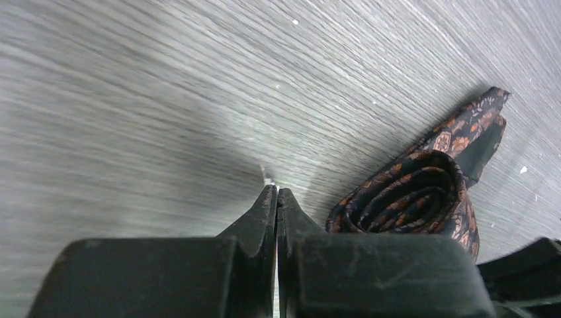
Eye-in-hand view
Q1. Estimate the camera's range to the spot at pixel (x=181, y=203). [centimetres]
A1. approximately 13.6 cm

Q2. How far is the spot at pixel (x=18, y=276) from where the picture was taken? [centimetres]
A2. approximately 11.6 cm

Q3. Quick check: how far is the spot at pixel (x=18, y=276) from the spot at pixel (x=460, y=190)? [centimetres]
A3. approximately 20.6 cm

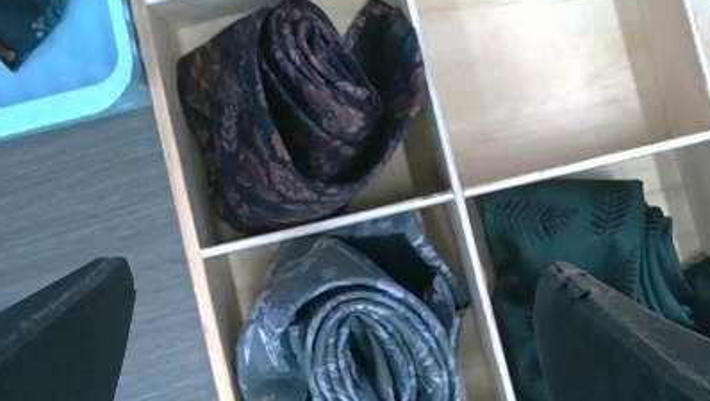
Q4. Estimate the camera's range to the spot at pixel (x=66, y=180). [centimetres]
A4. approximately 36.4 cm

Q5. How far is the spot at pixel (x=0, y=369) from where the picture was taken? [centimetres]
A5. approximately 9.4 cm

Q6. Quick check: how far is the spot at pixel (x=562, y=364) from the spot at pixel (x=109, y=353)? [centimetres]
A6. approximately 8.0 cm

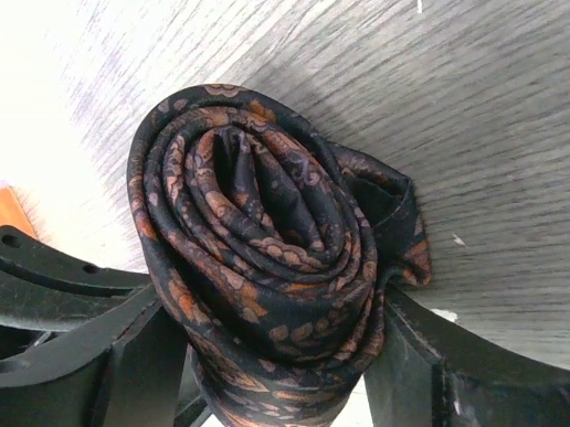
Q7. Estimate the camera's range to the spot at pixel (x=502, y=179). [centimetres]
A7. approximately 9.2 cm

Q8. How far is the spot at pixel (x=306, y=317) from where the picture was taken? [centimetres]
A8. approximately 9.4 cm

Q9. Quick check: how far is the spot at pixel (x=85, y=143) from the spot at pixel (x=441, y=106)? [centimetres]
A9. approximately 17.9 cm

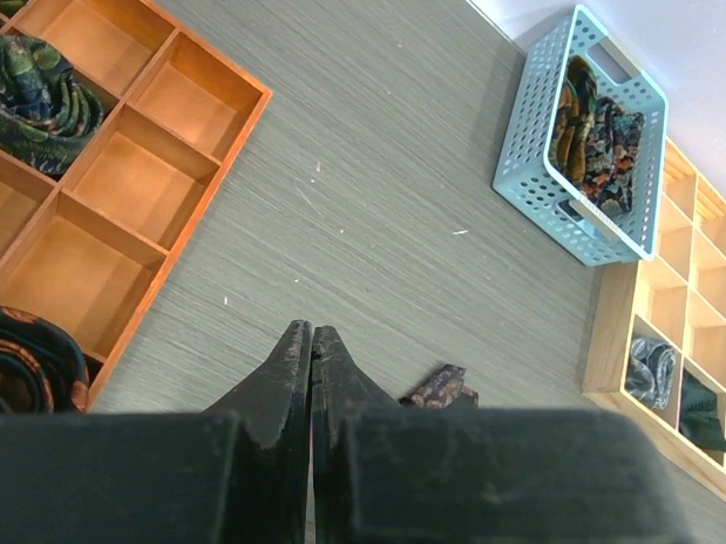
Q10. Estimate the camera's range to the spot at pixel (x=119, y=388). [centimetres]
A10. approximately 34.9 cm

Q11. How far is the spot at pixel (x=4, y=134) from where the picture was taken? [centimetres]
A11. approximately 28.9 cm

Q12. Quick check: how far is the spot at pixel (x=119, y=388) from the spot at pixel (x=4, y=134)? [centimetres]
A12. approximately 18.4 cm

